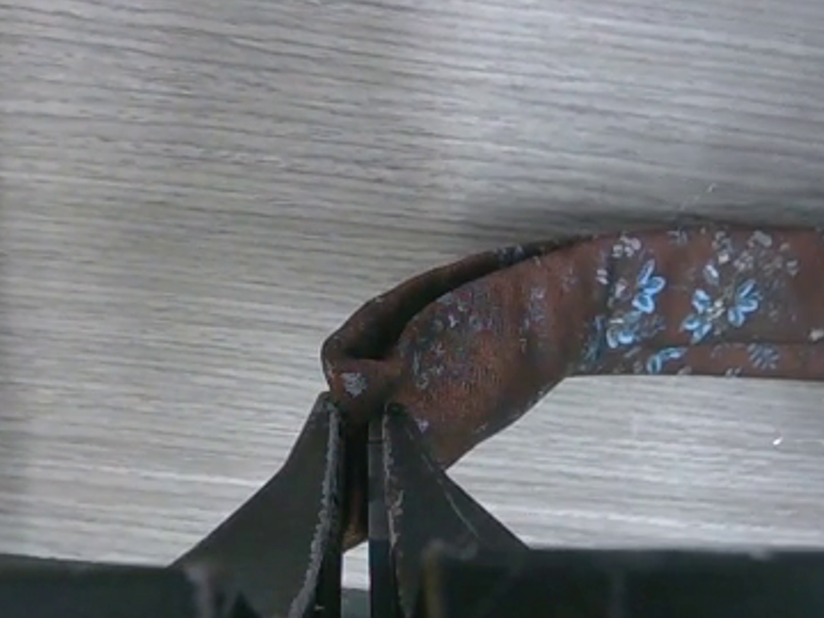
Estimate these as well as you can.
- the fabric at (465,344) observed depth: 17.3 centimetres
- sideways alignment to the fabric: 1.9 centimetres right
